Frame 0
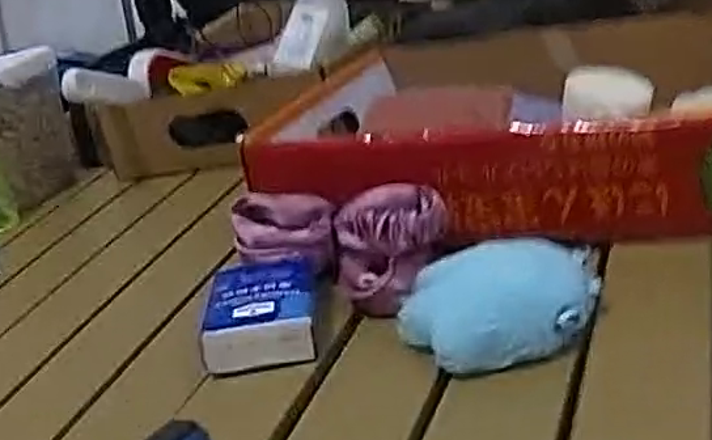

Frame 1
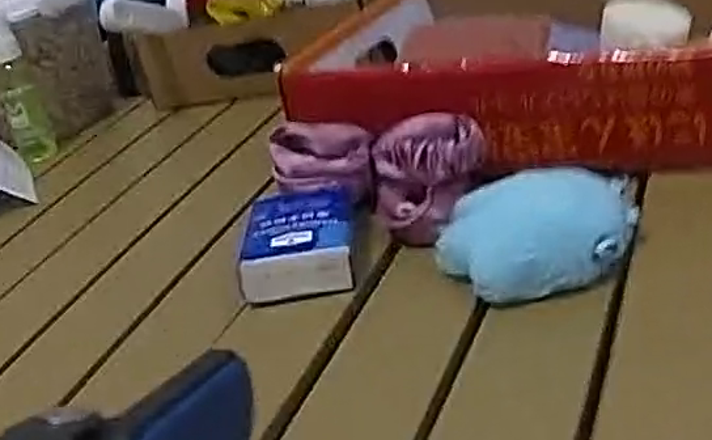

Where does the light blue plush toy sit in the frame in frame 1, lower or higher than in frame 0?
higher
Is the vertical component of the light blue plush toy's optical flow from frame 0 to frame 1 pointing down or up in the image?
up
